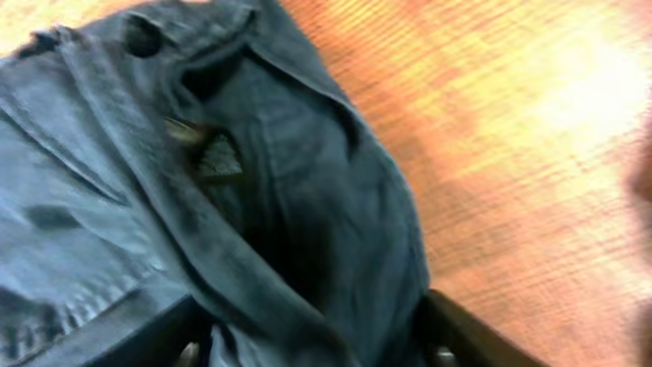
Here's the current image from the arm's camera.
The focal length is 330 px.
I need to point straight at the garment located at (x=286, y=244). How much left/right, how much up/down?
Left: 1.0 cm, then up: 1.6 cm
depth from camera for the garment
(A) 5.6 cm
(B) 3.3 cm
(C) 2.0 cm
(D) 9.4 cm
D
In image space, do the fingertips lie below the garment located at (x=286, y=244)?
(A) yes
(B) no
A
